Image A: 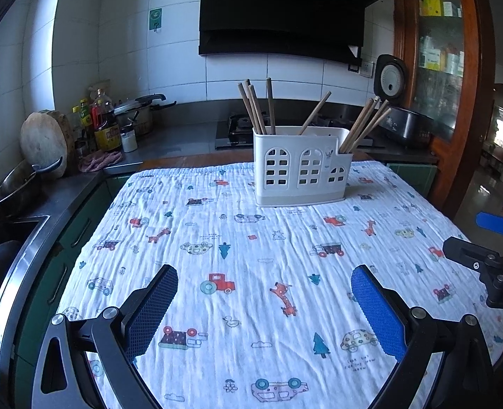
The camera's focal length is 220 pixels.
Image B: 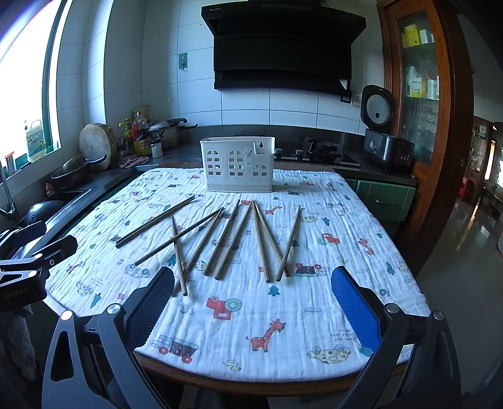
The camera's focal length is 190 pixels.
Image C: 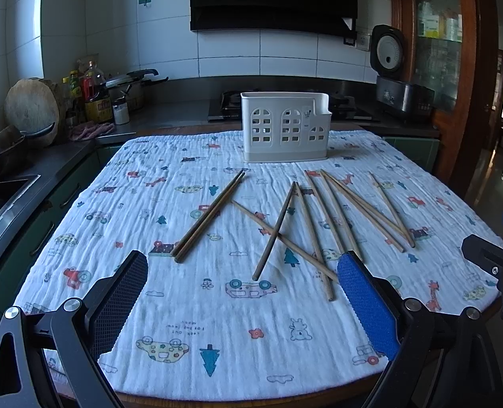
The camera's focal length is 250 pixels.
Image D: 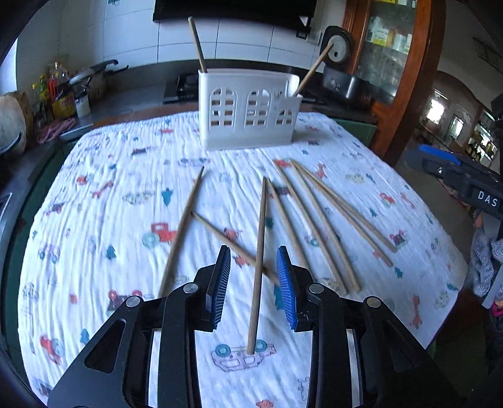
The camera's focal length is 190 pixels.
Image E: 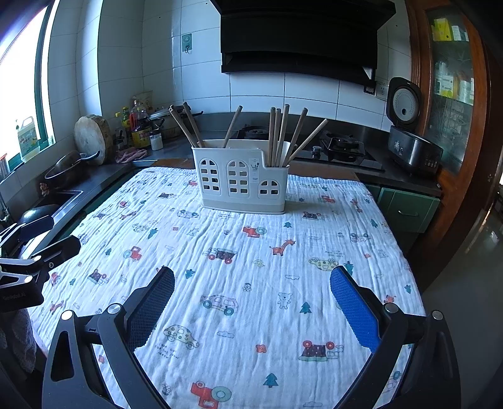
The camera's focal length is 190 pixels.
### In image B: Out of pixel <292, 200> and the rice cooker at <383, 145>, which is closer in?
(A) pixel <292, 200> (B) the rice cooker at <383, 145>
(A) pixel <292, 200>

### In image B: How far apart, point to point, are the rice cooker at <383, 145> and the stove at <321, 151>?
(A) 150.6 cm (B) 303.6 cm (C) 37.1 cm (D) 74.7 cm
(C) 37.1 cm

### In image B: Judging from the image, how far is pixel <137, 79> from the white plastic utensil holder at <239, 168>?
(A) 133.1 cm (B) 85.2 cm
(A) 133.1 cm

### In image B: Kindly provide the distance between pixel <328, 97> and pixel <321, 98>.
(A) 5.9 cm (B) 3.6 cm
(A) 5.9 cm

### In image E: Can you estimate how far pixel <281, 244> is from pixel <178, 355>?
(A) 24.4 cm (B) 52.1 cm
(A) 24.4 cm

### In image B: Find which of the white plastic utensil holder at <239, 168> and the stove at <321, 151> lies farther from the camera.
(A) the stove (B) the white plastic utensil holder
(A) the stove

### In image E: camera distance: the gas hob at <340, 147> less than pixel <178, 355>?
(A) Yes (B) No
(B) No

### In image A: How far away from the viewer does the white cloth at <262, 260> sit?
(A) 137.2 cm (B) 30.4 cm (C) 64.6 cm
(B) 30.4 cm

